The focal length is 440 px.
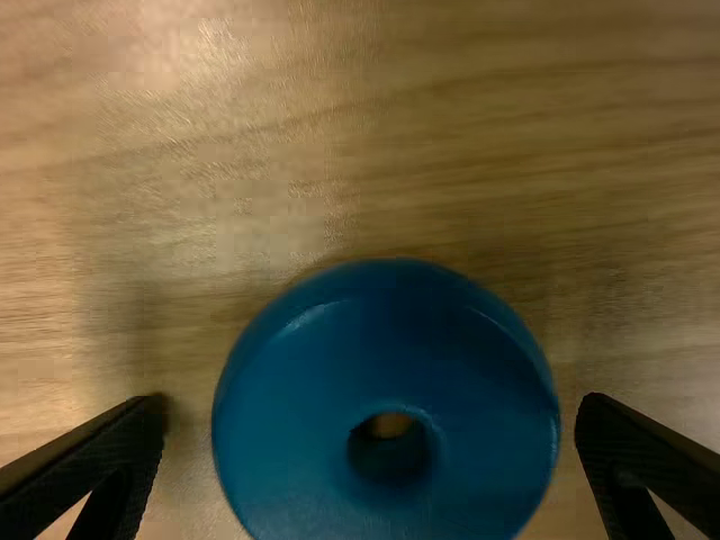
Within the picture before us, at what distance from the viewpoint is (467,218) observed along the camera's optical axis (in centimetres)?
8.9

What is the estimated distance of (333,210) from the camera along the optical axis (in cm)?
8.7

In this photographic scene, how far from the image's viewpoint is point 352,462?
0.260ft

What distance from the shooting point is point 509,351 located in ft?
0.25

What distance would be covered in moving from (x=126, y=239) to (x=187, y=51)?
37mm

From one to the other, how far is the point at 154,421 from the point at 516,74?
0.09 metres

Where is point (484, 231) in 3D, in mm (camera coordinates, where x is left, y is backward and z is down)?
(-24, -89, -7)

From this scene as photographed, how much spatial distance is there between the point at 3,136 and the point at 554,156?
0.344 ft

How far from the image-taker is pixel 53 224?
0.279ft

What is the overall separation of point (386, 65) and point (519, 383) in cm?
6.2

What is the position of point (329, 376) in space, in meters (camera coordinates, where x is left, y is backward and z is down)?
(0.006, -0.074, 0.018)

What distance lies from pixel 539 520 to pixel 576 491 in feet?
0.04

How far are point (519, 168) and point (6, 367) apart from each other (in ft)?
0.37

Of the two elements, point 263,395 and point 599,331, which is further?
point 599,331

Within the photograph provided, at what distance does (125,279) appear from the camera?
8.8cm

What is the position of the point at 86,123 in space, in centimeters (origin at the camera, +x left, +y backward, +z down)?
(5.2, -8.1, -2.7)

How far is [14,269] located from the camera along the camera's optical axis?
0.09 meters

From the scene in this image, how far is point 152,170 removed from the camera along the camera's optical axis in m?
0.08

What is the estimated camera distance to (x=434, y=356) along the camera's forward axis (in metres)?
0.07
